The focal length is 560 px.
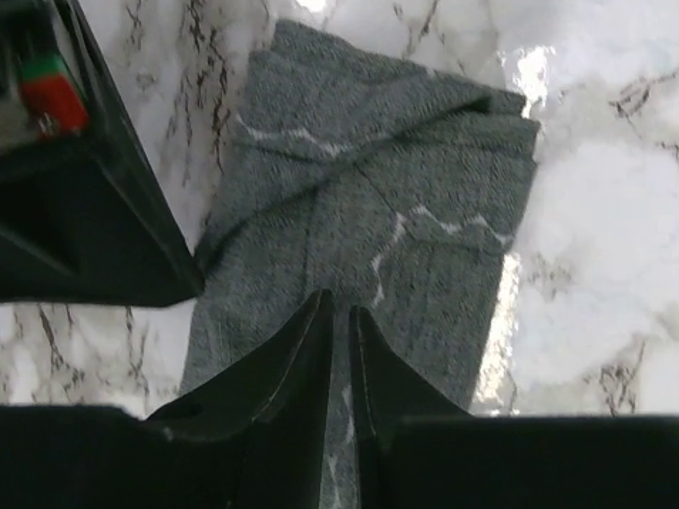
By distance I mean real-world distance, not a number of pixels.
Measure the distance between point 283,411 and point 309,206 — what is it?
2.94 inches

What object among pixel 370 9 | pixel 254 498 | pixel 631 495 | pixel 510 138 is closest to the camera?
pixel 631 495

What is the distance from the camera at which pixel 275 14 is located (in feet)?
0.557

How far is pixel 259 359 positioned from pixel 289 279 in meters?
0.054

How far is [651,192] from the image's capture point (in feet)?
0.571

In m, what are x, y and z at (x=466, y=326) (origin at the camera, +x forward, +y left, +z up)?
(0.160, -0.037, -0.021)

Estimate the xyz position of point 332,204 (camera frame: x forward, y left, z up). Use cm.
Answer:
(15.1, 0.2, 1.4)

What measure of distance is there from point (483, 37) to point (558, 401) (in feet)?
0.395

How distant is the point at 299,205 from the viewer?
6.00 inches

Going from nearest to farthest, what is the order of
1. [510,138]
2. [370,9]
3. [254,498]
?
[254,498]
[510,138]
[370,9]

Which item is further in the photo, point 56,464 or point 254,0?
point 254,0

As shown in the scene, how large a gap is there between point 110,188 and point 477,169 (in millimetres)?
94

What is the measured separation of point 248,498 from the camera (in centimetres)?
6.2

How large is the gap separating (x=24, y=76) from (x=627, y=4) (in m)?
0.170

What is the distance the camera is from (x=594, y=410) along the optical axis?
0.184m

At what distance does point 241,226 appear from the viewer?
0.503 feet

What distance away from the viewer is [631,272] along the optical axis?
17.7cm

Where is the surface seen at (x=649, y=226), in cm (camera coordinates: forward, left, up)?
(17.5, -10.0, 0.9)

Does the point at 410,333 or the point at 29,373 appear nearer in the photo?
the point at 410,333

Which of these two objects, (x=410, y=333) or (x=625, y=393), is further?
(x=625, y=393)

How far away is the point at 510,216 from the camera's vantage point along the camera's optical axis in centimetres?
15.2

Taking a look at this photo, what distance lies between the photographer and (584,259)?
0.177 meters

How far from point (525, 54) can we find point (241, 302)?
0.114 metres
